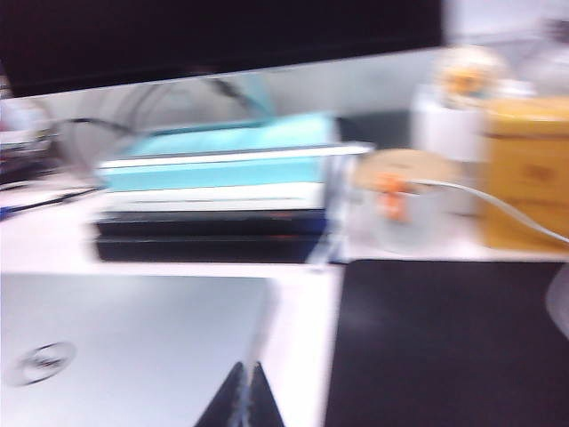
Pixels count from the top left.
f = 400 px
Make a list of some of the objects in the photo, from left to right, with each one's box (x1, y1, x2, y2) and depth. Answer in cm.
1. black monitor: [0, 0, 442, 96], 46.4 cm
2. silver laptop: [1, 274, 268, 427], 32.6 cm
3. black cable: [9, 188, 101, 214], 65.6 cm
4. black cable: [56, 117, 138, 134], 69.4 cm
5. light blue box: [99, 113, 337, 191], 51.1 cm
6. white cable: [100, 141, 373, 169], 42.4 cm
7. black mouse pad: [325, 261, 569, 427], 30.8 cm
8. white cable: [406, 179, 569, 245], 38.4 cm
9. yellow box: [483, 97, 569, 252], 35.9 cm

